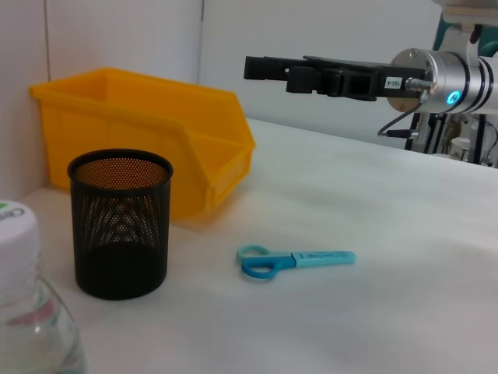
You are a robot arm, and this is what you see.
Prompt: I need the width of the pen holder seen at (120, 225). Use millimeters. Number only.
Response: 76

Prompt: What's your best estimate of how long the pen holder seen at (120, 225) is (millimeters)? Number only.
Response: 128

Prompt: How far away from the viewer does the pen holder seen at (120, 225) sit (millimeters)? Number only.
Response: 372

